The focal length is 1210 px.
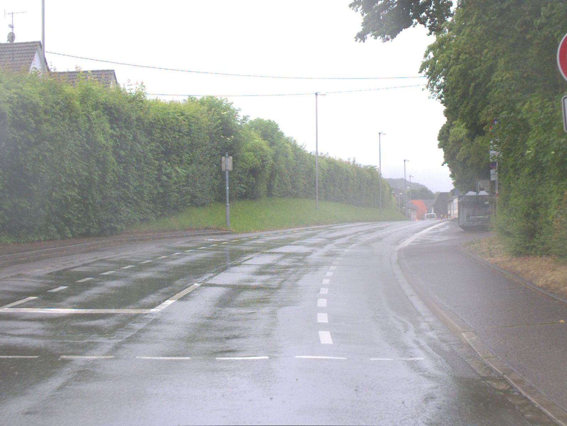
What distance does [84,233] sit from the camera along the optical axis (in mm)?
37612

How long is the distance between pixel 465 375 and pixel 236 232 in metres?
40.2

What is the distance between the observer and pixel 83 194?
35815mm

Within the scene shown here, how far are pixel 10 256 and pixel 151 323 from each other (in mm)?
14306

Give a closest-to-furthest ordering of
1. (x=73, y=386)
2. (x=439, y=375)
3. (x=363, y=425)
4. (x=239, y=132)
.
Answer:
(x=363, y=425)
(x=73, y=386)
(x=439, y=375)
(x=239, y=132)

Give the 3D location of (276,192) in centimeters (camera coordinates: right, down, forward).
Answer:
(-40, -114, 6882)

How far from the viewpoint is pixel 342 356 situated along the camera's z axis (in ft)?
36.7

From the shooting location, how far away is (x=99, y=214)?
125ft

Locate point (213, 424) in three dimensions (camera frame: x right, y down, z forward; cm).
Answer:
(-40, 119, 689)

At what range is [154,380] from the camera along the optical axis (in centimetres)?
1003

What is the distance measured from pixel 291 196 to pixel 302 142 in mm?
4954

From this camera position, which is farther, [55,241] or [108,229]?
[108,229]

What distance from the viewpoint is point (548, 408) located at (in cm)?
884

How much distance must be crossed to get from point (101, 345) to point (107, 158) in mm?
26622

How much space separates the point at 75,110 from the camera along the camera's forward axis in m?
35.0

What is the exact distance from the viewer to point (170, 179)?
4593 cm

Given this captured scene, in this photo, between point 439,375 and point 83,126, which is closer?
point 439,375

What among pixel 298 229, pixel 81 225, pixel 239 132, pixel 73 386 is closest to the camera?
pixel 73 386

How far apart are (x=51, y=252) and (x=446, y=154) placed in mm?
21223

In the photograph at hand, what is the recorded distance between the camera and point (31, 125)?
31322 mm

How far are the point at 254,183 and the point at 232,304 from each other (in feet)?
36.7

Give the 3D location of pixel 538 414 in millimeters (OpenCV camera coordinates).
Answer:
(1833, 1431, 8736)

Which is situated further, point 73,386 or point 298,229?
point 298,229
